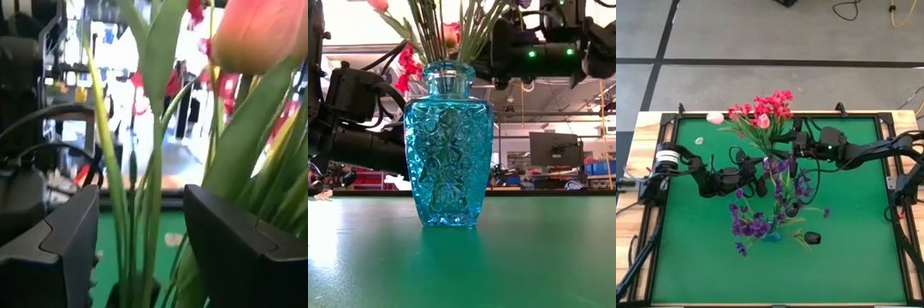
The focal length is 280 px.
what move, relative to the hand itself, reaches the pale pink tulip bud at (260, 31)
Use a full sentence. The three-part move needed to put the fingertips on the pale pink tulip bud at (260, 31) is 3.8 centimetres right, 6.1 centimetres up and 1.0 centimetres forward.
